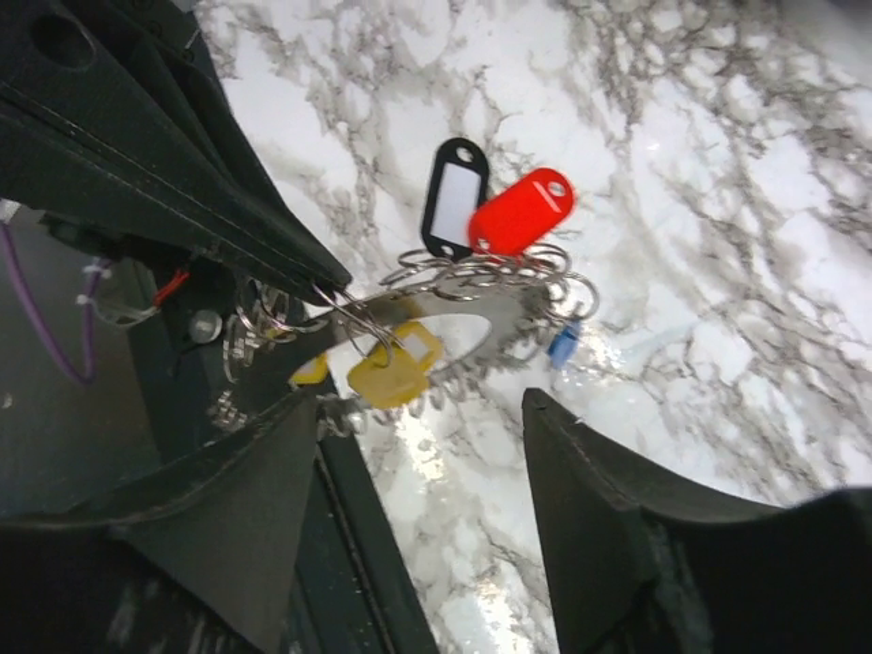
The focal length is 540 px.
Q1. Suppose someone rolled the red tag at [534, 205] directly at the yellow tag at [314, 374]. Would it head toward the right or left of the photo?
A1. left

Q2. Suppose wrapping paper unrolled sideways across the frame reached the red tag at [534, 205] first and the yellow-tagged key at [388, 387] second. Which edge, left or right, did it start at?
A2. right

